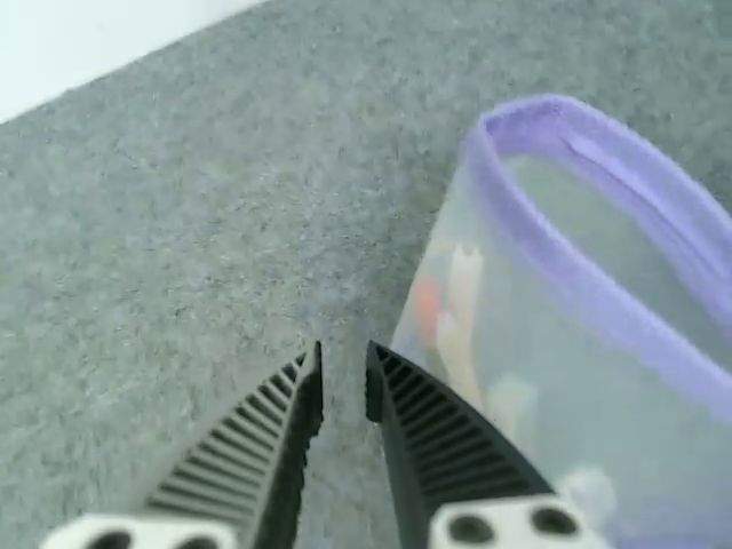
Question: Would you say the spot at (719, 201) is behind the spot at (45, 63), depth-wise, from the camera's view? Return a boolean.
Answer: False

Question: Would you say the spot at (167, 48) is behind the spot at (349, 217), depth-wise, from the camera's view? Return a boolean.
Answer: True

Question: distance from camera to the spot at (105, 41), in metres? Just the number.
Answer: 0.401

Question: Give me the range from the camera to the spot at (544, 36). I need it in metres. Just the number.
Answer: 0.404

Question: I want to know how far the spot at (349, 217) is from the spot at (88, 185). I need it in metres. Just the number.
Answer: 0.193

